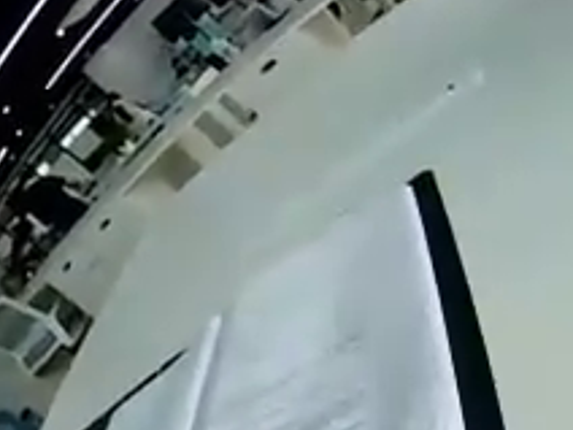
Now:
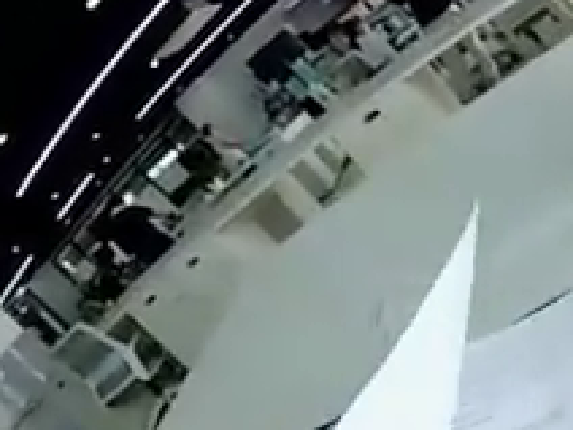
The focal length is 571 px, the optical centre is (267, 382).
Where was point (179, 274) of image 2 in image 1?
[93, 238]
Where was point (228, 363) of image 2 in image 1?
[123, 314]
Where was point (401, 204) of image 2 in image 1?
[271, 146]
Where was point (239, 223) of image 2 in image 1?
[146, 181]
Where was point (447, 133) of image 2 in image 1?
[324, 76]
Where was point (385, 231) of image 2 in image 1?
[255, 172]
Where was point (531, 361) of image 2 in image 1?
[340, 264]
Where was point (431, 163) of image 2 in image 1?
[301, 106]
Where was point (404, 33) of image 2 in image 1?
out of view
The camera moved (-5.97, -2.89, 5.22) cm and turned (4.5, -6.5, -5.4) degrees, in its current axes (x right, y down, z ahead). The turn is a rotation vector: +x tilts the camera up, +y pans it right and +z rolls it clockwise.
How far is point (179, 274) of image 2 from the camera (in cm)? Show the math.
Match in image 1: (93, 238)
Lens distortion: too large to triangulate
Estimated depth: about 278.7 cm
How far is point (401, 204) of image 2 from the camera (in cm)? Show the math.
Match in image 1: (271, 146)
Lens distortion: too large to triangulate
Estimated depth: about 75.2 cm
